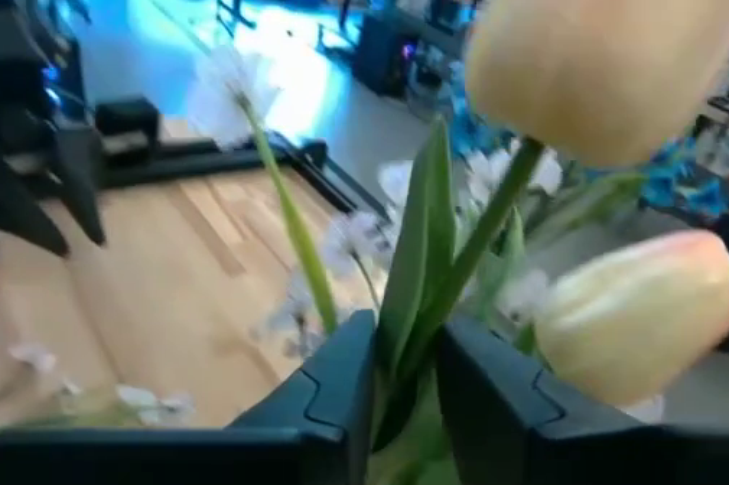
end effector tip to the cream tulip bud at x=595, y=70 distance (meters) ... 0.065
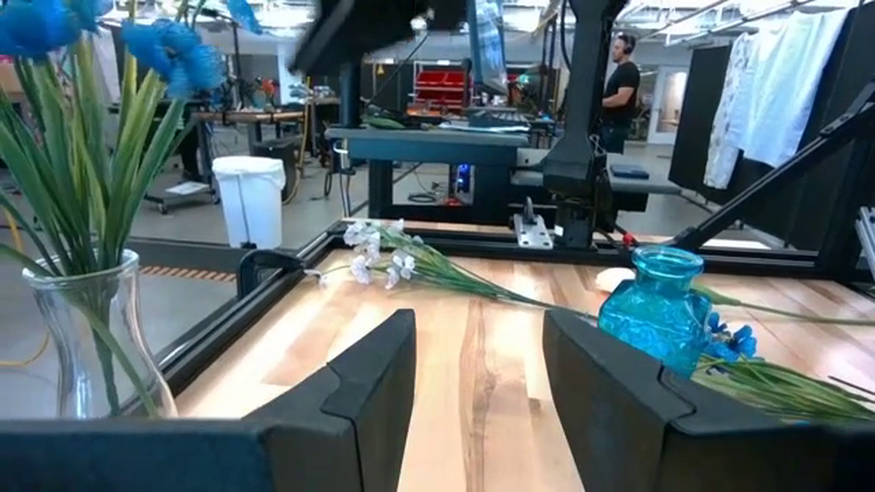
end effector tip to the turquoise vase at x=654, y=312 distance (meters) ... 0.236
